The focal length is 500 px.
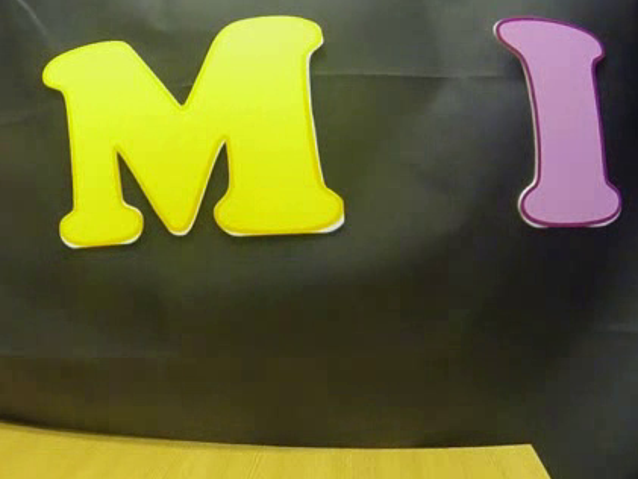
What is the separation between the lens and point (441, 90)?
1.728 ft

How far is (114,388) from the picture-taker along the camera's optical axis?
0.605 metres

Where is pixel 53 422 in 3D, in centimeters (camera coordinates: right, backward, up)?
(-41.5, -63.2, -32.3)

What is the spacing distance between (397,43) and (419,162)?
16.3 centimetres

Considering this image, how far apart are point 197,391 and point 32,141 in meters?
0.445

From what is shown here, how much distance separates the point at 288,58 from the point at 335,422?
530 mm

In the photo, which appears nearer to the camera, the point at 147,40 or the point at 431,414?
the point at 147,40

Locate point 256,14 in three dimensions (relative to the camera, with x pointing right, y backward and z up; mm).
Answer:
(-52, -527, 310)

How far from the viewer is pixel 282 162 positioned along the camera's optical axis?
53.8 cm

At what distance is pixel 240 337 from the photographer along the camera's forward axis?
0.580 metres

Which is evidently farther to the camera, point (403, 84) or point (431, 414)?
point (431, 414)

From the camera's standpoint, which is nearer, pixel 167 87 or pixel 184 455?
pixel 167 87

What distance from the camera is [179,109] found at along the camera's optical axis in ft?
1.745

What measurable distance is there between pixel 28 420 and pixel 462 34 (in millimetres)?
903

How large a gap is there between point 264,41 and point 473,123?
253mm

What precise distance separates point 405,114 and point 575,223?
0.246 meters

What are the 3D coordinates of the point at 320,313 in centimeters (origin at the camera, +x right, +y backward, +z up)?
(0.3, -57.0, -9.7)

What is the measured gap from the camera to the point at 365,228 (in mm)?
546

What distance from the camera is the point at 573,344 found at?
58.0cm

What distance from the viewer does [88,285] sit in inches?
22.23

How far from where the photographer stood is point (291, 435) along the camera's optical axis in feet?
2.088
